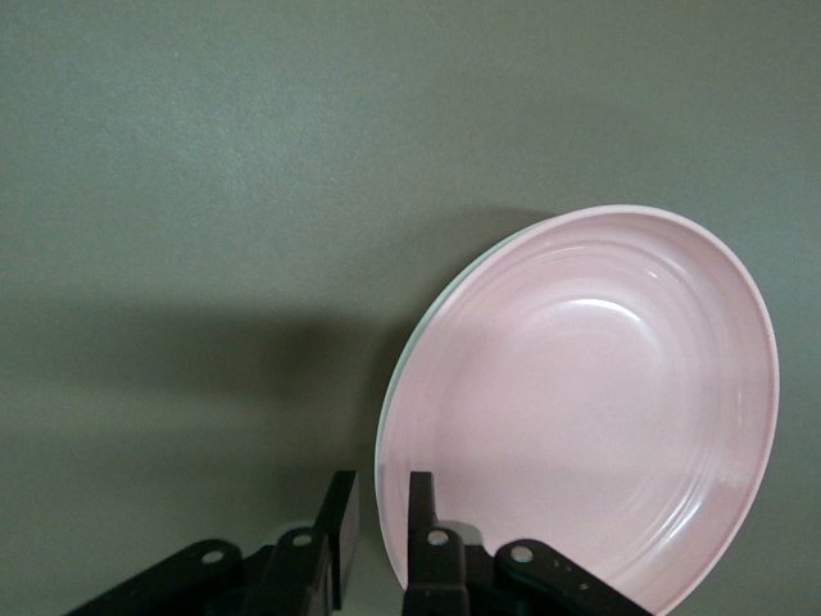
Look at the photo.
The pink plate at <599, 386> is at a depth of 22.9 centimetres.
